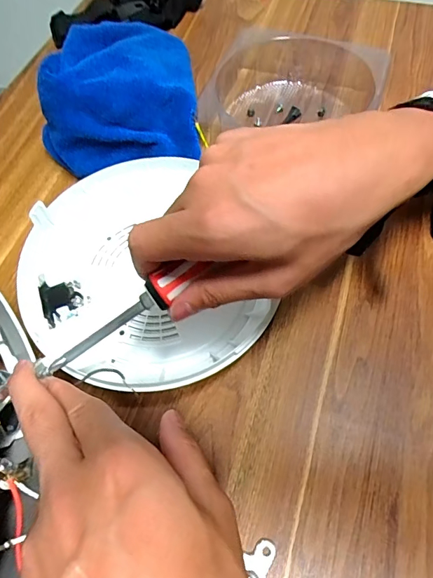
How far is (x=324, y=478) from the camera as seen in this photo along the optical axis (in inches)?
10.64

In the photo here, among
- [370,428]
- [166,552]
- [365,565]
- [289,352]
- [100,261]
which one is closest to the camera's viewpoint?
[166,552]

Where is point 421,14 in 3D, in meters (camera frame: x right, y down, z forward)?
(0.267, -0.357, 0.533)

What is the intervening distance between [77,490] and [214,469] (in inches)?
5.44

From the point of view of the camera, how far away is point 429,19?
53.2cm

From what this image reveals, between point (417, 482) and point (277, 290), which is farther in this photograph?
point (417, 482)

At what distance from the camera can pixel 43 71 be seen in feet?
1.142

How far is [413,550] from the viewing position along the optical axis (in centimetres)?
24.9

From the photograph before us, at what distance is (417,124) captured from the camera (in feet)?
0.714

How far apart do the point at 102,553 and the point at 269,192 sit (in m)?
0.160

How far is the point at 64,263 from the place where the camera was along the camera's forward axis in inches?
13.31

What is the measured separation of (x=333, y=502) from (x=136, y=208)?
275 mm

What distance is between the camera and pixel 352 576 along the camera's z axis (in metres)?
0.245

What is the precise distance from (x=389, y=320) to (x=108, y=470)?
244 millimetres

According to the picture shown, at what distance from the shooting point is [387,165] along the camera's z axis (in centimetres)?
19.9

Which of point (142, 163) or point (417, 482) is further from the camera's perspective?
point (142, 163)

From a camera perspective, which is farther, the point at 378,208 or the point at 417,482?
the point at 417,482

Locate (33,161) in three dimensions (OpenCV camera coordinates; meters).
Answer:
(-0.193, -0.134, 0.431)

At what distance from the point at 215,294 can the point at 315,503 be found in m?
0.154

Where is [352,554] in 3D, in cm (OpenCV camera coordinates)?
(8.3, 16.2, 25.0)

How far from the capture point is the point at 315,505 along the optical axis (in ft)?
0.863

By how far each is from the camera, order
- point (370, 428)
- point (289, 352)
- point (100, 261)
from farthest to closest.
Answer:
point (100, 261)
point (289, 352)
point (370, 428)

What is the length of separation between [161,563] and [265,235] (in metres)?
0.137
